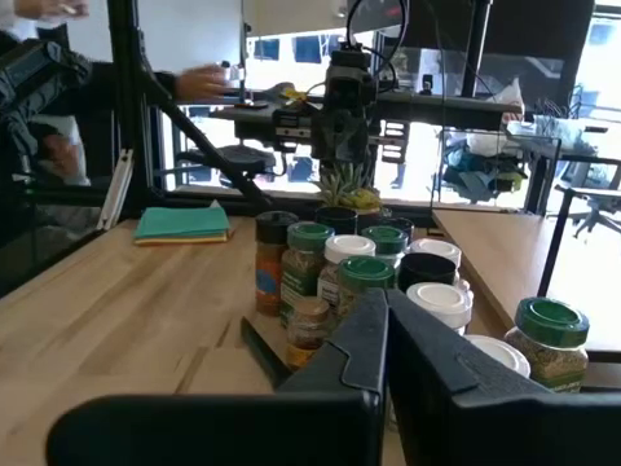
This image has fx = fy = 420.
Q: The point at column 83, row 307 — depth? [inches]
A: about 18 inches
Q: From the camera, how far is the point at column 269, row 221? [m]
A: about 0.42 meters
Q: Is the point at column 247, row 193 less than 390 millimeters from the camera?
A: nope
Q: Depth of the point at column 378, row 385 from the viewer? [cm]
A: about 6 centimeters
